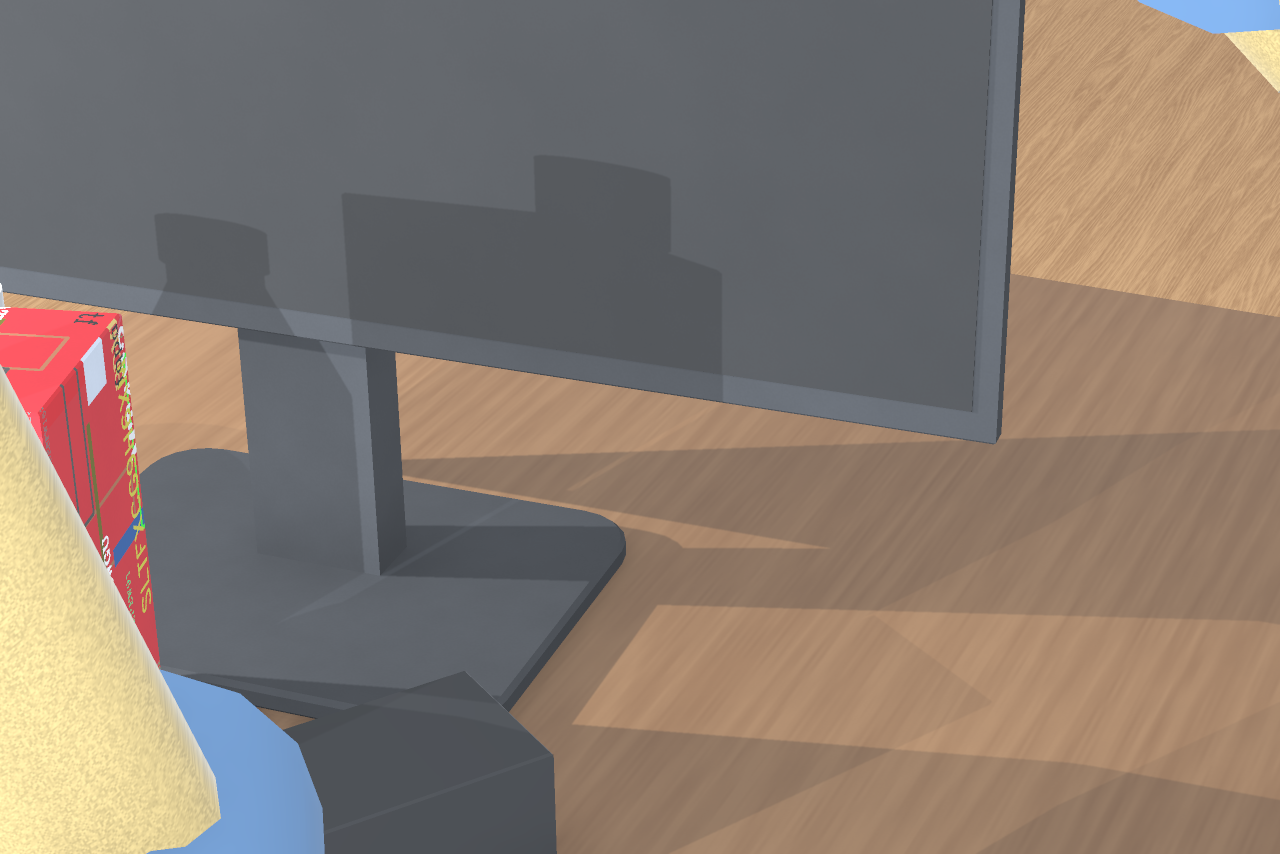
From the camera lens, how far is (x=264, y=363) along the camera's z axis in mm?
1026

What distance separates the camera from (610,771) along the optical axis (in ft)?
3.10

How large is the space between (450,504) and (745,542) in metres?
0.12

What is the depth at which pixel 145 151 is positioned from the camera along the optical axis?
3.249 feet

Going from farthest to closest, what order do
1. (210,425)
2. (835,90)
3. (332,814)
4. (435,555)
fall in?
(210,425)
(435,555)
(835,90)
(332,814)

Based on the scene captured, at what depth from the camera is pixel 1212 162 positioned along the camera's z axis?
3.56 meters

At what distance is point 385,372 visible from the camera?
1026 mm

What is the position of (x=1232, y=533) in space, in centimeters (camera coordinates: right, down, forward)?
(24.6, 4.4, 109.4)

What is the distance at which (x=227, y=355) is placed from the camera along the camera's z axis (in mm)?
1261

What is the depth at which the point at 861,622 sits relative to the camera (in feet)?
3.39

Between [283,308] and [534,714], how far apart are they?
18.1 centimetres

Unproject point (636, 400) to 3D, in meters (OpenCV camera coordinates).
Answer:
(-0.002, -0.012, 1.212)

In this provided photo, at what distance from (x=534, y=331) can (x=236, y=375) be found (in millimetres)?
317

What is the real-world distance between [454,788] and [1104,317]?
56.4 centimetres

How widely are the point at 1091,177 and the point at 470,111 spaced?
8.774 feet

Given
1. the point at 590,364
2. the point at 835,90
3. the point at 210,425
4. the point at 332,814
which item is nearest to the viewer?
the point at 332,814

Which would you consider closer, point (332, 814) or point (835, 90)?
point (332, 814)

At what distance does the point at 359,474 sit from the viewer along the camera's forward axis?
3.388ft

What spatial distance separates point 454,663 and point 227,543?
0.14 meters

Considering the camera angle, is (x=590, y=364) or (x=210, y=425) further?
(x=210, y=425)

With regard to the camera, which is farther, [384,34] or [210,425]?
[210,425]

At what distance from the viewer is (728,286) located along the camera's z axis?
0.93 meters

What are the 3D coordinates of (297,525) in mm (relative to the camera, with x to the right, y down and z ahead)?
(-137, 39, 1055)
